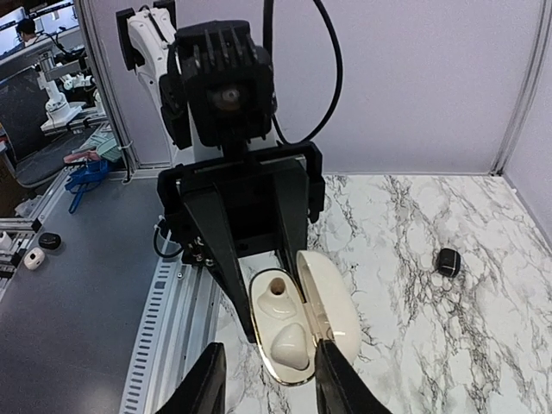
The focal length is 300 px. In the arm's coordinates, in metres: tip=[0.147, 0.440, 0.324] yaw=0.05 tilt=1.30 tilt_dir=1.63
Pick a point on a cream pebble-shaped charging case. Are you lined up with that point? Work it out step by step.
Cream pebble-shaped charging case: pixel (290, 323)
Spot straight below the gripper: (273, 368)
Gap right in the image ≈ 0.008 m
Gap up in the image ≈ 0.019 m
Image right, in the arm's axes = (cos(yaw), sin(yaw)) = (cos(0.05), sin(0.05)) = (0.999, 0.050)
Image up, in the arm's axes = (-sin(yaw), cos(yaw)) = (-0.050, 0.999)
Move = gap right × image right + gap up × image up = 0.008 × (0.999, 0.050) + 0.019 × (-0.050, 0.999) = (0.007, 0.019) m
Target = tip + move = (0.147, 0.440) + (0.007, 0.019) = (0.154, 0.459) m
Length of the move = √(0.007² + 0.019²) = 0.02025 m
Lined up (within 0.02 m)? 0.02025 ≥ 0.02, so no
